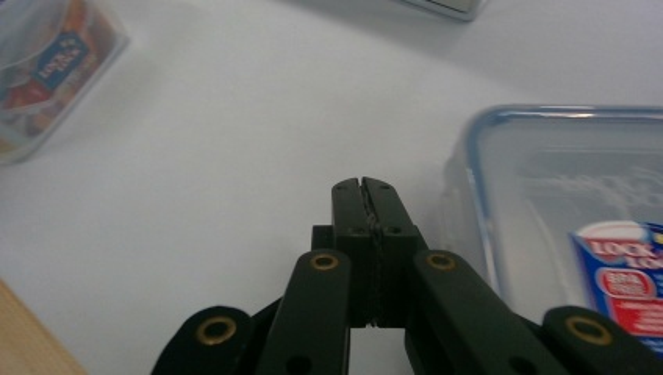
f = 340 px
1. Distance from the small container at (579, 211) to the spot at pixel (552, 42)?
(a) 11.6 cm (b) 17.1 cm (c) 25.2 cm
a
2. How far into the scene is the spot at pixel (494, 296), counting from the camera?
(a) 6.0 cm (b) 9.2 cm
a
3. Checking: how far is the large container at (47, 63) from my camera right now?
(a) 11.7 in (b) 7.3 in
b
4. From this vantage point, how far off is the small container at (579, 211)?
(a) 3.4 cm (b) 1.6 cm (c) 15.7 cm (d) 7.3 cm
c
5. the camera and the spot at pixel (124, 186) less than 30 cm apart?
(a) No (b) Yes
b
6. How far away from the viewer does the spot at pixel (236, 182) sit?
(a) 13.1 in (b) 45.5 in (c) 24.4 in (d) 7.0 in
d
